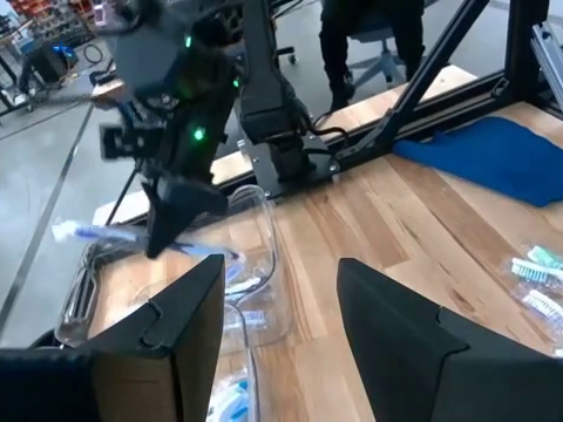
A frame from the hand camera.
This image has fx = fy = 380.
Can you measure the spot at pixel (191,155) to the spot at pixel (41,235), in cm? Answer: around 274.3 centimetres
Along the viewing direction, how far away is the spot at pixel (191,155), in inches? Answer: around 13.8 inches
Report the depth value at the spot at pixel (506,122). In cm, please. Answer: around 58.3 centimetres
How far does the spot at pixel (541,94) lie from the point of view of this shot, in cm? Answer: around 59.5 centimetres
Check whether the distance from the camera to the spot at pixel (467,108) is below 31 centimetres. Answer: nope
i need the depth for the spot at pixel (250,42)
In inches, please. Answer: around 19.1 inches
